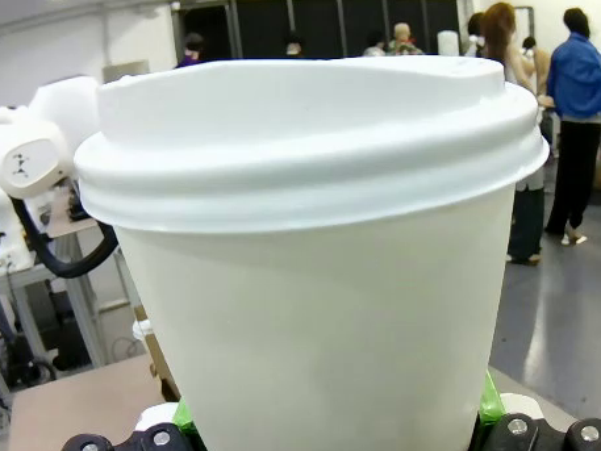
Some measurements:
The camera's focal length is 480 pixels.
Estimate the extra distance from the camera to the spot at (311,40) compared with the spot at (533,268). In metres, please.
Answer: 3.28 metres
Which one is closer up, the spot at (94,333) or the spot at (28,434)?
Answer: The spot at (28,434)
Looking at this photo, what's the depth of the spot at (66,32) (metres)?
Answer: 5.29 metres
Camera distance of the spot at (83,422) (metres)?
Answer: 0.74 metres
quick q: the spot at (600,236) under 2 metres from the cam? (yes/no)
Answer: No
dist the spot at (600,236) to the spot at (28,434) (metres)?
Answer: 3.75 metres
